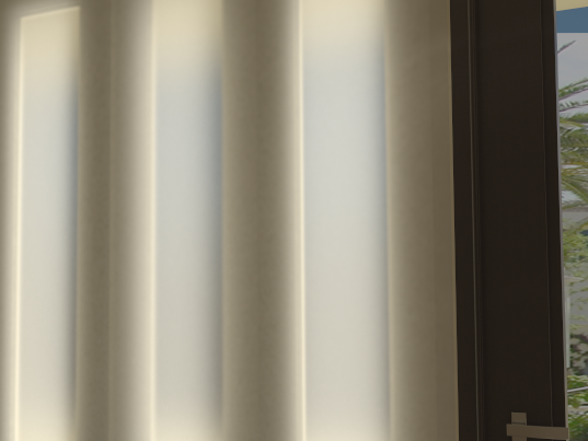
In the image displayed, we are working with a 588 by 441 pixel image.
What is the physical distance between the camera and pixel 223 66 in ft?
9.40

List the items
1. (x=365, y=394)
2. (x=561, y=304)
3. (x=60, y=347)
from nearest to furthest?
1. (x=561, y=304)
2. (x=365, y=394)
3. (x=60, y=347)

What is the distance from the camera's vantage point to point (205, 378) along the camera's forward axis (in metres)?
2.84

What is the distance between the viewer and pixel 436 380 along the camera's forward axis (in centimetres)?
247

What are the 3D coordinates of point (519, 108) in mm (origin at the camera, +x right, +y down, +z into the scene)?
(570, -282, 2444)

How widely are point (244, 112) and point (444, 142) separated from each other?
0.63m

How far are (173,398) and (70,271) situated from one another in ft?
1.85

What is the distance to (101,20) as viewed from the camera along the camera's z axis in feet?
10.2

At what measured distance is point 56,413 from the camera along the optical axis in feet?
10.2

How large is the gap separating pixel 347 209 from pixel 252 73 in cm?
51

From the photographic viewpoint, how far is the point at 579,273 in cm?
238

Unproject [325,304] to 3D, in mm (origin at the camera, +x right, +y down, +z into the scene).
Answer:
(87, 230, 2649)

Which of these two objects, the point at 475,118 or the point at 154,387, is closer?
the point at 475,118

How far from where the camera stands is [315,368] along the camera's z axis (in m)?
2.65

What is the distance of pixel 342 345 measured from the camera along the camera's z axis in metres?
2.62

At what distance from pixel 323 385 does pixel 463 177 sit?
679 millimetres

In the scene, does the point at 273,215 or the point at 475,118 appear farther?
the point at 273,215

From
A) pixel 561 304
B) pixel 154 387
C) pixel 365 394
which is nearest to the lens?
pixel 561 304

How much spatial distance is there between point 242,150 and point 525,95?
2.72ft

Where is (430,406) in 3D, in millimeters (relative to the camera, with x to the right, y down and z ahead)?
(350, 475, 2478)

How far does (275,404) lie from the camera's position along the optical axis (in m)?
2.71

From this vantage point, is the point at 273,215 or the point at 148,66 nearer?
the point at 273,215

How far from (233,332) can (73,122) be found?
0.91 m
